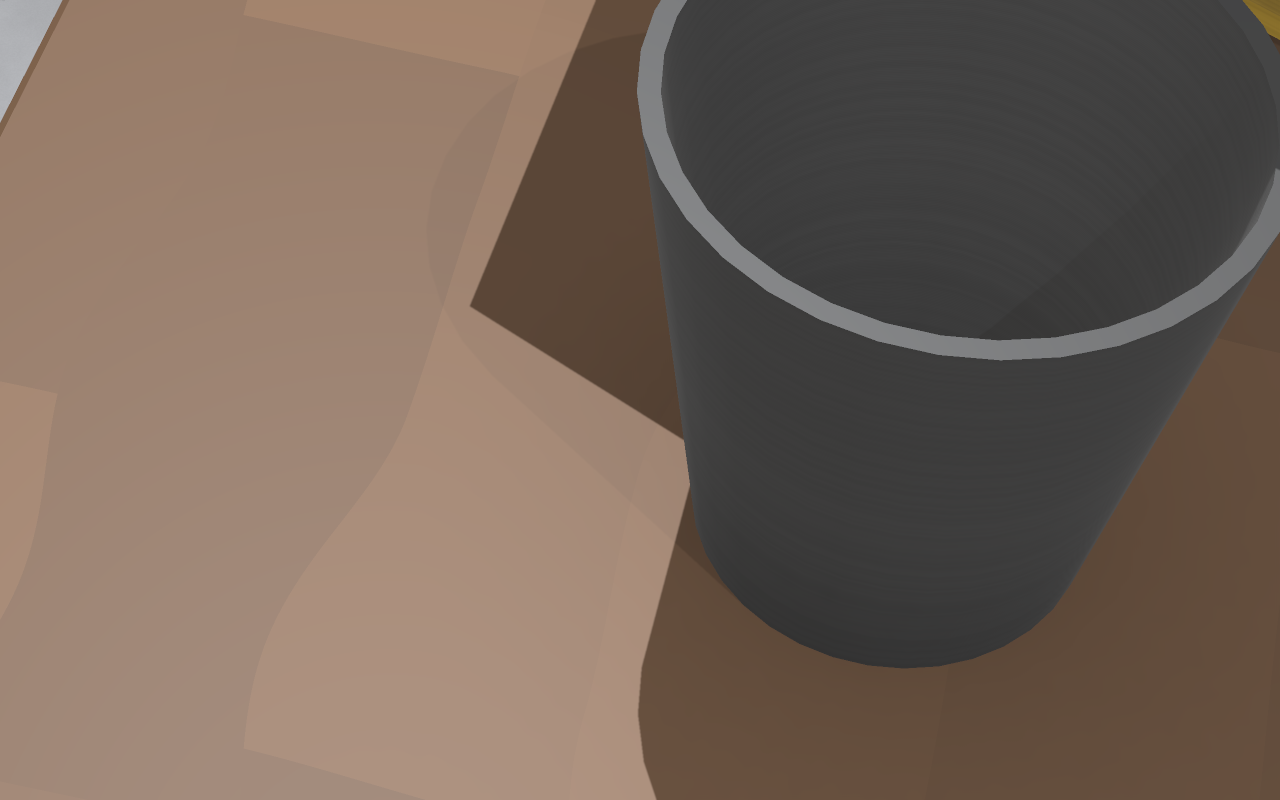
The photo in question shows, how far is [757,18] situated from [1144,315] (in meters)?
0.08

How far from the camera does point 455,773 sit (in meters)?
0.41

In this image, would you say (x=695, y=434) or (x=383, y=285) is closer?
(x=695, y=434)

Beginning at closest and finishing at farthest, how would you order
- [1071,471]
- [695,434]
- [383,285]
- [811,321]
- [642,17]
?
[811,321] < [1071,471] < [695,434] < [383,285] < [642,17]

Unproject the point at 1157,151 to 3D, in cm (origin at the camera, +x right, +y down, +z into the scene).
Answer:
(7.0, -3.4, 41.2)

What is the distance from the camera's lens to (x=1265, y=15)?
19.95 inches

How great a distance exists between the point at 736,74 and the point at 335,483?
0.09 meters

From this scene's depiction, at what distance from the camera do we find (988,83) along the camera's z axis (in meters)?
0.42

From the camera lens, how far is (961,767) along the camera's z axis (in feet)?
1.38

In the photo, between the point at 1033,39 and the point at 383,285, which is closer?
the point at 1033,39

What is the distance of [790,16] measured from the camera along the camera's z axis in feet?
1.35

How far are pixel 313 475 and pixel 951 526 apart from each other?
10.4 centimetres

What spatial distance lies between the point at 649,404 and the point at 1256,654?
3.81 inches

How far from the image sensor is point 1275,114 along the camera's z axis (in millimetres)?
381

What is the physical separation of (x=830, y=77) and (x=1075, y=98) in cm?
3.4

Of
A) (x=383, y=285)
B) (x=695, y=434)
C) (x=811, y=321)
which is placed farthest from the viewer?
(x=383, y=285)

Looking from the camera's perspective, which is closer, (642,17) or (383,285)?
(383,285)

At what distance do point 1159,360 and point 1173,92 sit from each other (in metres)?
0.05

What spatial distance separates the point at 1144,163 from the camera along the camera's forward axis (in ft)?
1.36

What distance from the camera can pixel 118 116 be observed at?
0.49 meters

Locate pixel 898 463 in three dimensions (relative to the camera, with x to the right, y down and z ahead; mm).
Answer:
(32, 8, 378)

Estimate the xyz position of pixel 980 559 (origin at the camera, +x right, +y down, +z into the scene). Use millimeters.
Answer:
(45, 21, 401)

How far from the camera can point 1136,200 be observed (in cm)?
41.9
